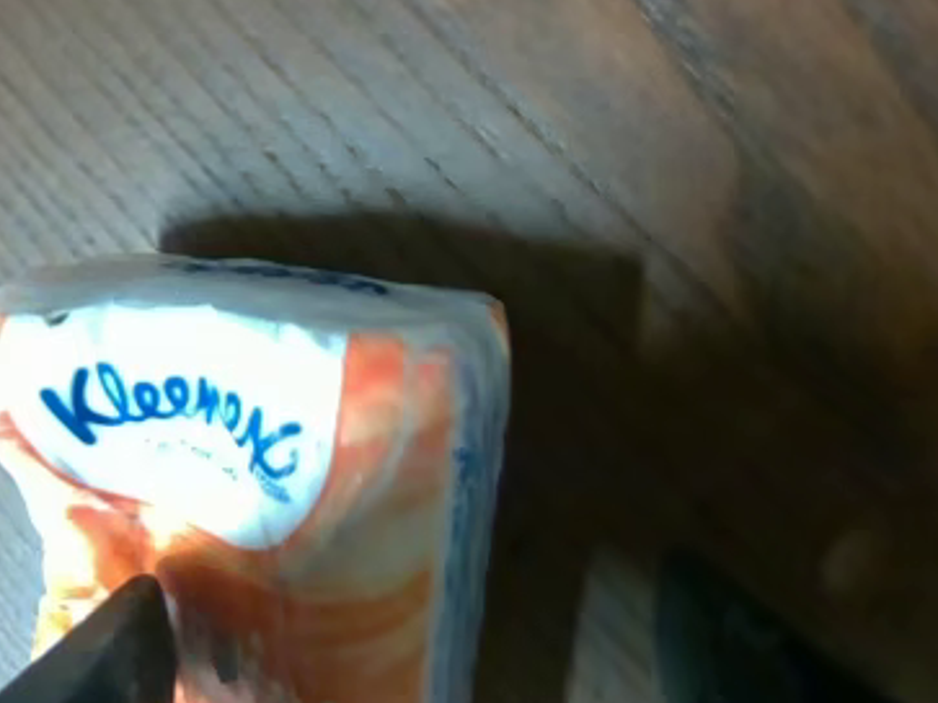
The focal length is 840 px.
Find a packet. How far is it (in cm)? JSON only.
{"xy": [239, 409], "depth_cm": 7.5}
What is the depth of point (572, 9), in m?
0.086
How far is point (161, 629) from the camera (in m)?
0.080
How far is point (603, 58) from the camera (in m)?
0.086
